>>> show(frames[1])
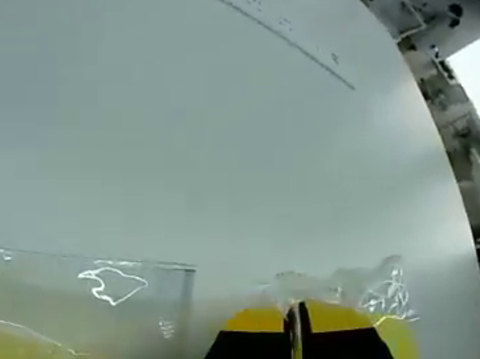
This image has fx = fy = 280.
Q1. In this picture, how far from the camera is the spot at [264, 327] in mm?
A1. 84

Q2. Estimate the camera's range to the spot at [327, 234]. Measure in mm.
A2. 181

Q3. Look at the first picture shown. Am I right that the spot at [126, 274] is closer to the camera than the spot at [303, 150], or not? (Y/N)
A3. Y

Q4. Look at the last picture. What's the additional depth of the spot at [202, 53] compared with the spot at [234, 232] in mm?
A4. 37

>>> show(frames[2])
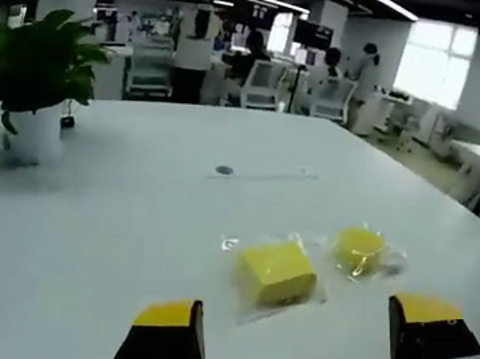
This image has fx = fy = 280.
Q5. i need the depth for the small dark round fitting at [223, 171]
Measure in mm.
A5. 652

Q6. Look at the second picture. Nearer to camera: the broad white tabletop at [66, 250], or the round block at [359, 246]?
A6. broad white tabletop

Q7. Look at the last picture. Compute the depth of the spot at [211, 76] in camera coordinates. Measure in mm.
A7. 3051

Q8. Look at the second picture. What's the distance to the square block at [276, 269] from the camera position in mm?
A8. 342

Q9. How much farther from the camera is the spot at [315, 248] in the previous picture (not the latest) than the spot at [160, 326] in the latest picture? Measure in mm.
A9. 82

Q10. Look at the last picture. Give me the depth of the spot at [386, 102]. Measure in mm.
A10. 4246

